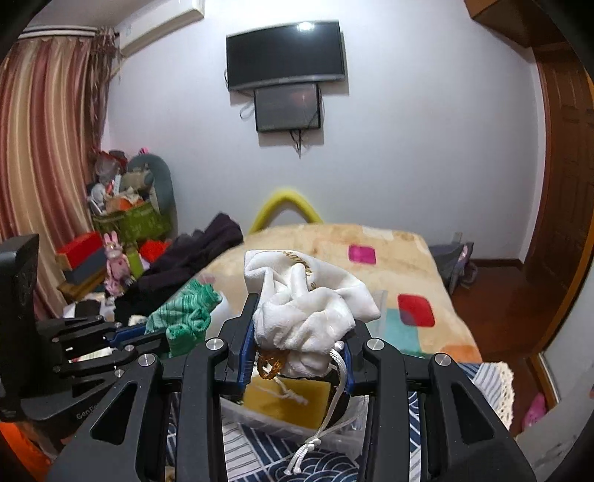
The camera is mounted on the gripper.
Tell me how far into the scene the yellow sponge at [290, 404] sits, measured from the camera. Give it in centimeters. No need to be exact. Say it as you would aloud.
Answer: fourteen centimetres
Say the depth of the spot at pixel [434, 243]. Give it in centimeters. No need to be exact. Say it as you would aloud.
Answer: one hundred forty-four centimetres
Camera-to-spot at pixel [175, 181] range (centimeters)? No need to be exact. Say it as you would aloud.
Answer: one hundred fifty-seven centimetres
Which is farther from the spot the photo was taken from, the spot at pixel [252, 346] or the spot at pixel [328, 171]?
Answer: the spot at pixel [328, 171]
